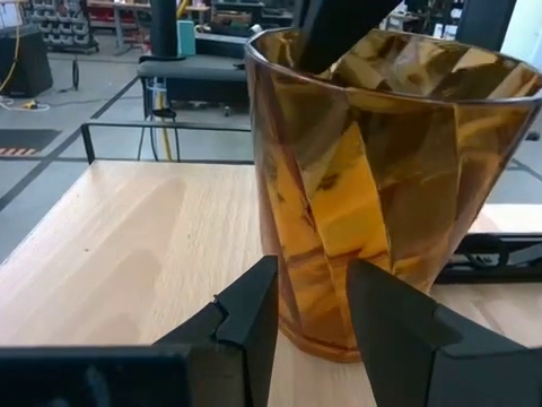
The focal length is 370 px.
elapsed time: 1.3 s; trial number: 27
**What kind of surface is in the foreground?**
A light wooden tabletop

**is point (134, 297) further away than 400 millimetres from cam
(Y/N)**
N

**please estimate depth for point (86, 328)**
156 millimetres

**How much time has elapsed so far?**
1.3 seconds have elapsed.

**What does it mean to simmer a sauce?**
Cook it gently just below boiling

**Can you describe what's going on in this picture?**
A translucent amber cup with a faceted, swirling pattern stands on a light wooden surface, with the black fingers of a gripper in front of it. Something dark reaches down over the cup's rim from above. Behind it is a workshop-like room with a grey floor, cables and cluttered shelves.

